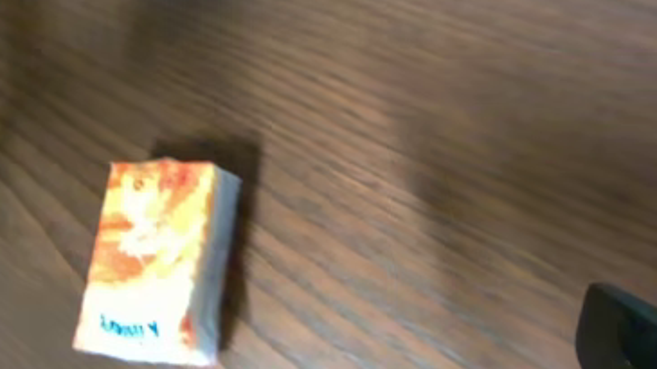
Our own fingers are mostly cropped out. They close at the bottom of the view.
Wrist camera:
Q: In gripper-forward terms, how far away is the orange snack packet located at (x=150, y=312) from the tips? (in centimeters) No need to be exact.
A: 9 cm.
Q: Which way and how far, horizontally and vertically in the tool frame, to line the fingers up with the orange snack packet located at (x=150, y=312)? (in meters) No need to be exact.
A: Left by 0.04 m, down by 0.07 m.
